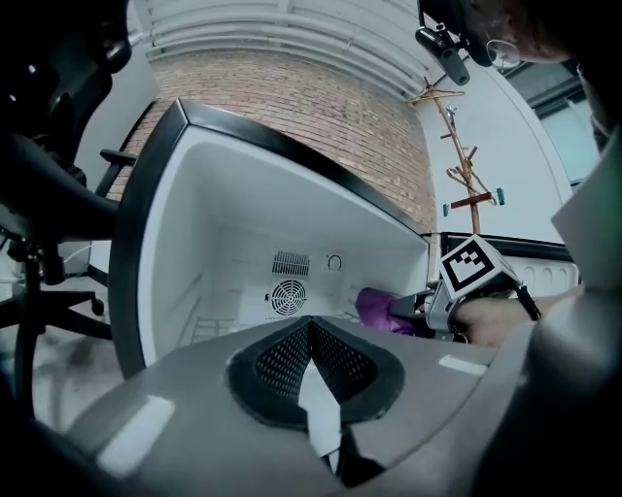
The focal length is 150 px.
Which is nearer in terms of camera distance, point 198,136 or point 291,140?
point 198,136

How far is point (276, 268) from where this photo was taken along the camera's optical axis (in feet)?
1.032

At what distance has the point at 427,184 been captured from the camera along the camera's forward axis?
1.096 meters

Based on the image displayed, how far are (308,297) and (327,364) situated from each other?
10.75 inches

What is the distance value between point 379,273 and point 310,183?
0.980 feet

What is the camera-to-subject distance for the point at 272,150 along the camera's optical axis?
0.290ft

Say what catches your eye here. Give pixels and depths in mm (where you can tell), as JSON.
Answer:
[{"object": "cloth", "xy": [379, 312], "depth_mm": 247}, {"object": "office chair", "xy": [44, 263]}]

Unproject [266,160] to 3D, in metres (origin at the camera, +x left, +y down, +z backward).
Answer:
(0.028, -0.057, -0.088)

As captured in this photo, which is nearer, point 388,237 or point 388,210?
point 388,210

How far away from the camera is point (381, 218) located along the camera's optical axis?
15.8 centimetres

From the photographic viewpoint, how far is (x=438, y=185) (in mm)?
1088

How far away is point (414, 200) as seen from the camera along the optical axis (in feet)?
3.353

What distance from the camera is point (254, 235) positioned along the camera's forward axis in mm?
290

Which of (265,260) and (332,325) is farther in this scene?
(265,260)

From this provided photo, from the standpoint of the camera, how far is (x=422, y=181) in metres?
1.078

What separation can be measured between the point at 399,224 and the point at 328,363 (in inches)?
7.15

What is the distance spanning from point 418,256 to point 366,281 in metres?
0.140

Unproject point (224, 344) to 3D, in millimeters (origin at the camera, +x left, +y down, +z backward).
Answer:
(46, 53, -65)
